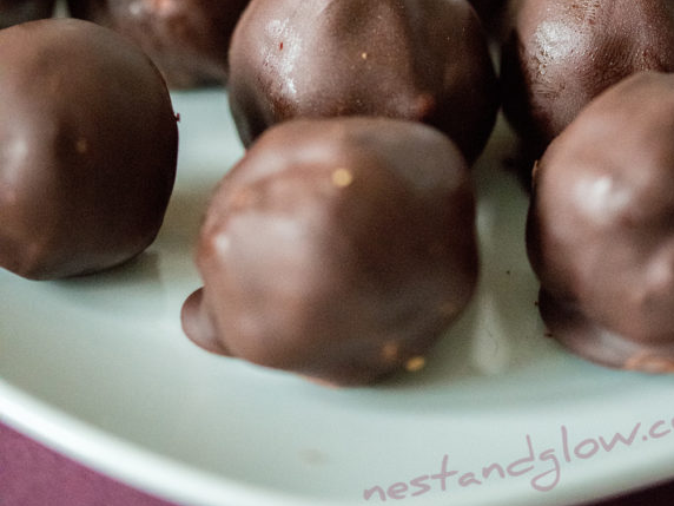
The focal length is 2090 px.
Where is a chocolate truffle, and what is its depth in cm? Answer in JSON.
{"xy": [337, 249], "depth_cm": 21.7}
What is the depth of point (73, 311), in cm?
24.5
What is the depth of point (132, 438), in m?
0.227
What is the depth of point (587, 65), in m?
0.247
